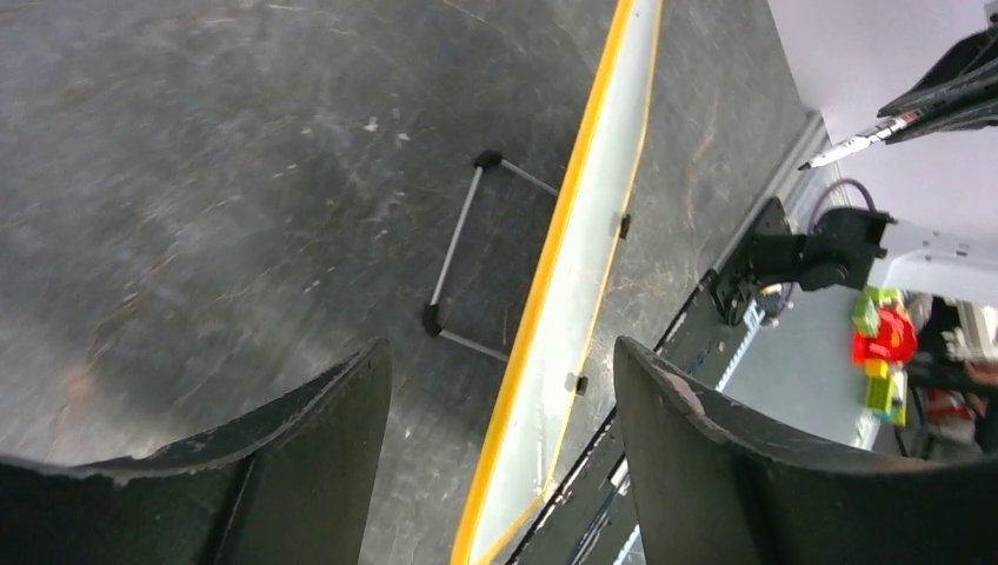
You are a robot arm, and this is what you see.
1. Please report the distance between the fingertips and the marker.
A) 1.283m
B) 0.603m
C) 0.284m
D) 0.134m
C
